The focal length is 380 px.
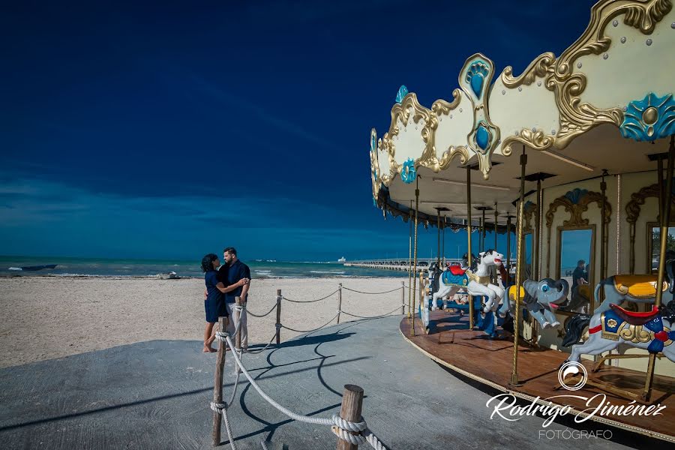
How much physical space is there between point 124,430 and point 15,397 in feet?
5.79

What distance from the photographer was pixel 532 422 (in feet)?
12.9

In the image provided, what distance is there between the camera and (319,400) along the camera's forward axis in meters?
4.46

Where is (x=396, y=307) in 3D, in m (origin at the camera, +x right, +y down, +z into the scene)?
(2.58, 3.59, 16.78)

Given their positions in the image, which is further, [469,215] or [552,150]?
[469,215]

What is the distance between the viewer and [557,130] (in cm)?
355

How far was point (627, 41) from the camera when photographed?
2.96 metres

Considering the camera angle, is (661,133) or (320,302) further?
(320,302)

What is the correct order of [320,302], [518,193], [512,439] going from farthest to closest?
[320,302] → [518,193] → [512,439]

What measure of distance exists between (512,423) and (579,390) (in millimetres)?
883

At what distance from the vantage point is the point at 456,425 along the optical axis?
383 cm

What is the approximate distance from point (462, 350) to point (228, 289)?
3722 mm

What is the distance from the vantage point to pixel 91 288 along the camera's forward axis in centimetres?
2117

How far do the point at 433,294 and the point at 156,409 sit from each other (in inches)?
184

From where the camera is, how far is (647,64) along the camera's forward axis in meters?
2.90

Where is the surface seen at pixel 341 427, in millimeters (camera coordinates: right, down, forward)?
(20, 964, 1823)

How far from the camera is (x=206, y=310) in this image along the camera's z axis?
20.7 ft

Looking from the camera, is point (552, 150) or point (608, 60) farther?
point (552, 150)

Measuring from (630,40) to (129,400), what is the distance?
5.94 m

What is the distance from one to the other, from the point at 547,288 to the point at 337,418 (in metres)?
4.61

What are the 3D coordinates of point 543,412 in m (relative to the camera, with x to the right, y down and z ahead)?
(2.09, 1.91, 3.90)

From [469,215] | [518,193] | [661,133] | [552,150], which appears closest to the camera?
[661,133]

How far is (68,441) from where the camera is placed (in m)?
3.42
